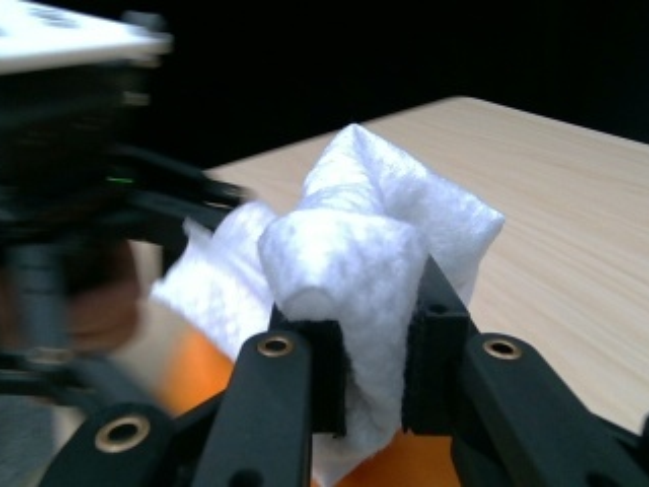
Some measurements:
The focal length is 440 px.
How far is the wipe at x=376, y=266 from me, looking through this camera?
7.6 centimetres.
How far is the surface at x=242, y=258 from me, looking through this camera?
12.3 centimetres.
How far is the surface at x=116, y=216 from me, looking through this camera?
17.1 centimetres.
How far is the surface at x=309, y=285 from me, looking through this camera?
7.3 centimetres.
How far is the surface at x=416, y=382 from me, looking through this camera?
7.9 centimetres.
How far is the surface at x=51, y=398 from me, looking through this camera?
12.1 centimetres.
